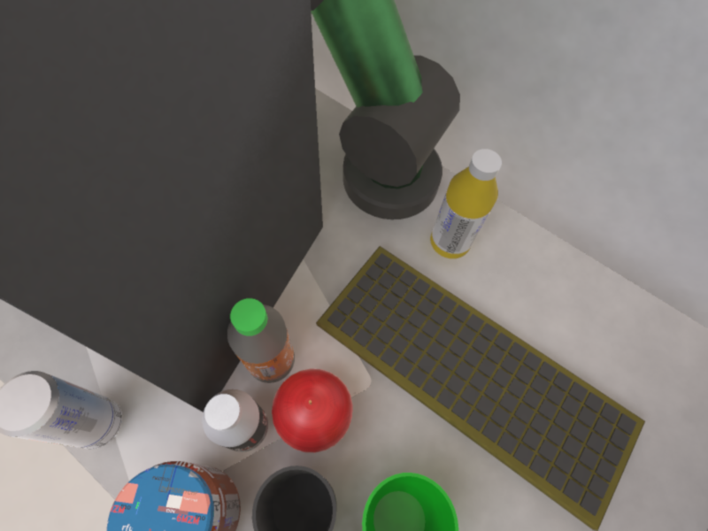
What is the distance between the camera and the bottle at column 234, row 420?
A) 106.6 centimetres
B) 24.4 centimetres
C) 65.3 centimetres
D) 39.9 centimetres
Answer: D
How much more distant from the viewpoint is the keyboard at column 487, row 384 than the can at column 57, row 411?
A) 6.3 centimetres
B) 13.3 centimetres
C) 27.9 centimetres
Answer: B
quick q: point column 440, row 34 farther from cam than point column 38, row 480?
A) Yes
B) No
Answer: B
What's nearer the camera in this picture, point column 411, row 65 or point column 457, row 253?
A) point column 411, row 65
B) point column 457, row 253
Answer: A
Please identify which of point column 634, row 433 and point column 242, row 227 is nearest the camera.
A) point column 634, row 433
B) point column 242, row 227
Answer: B
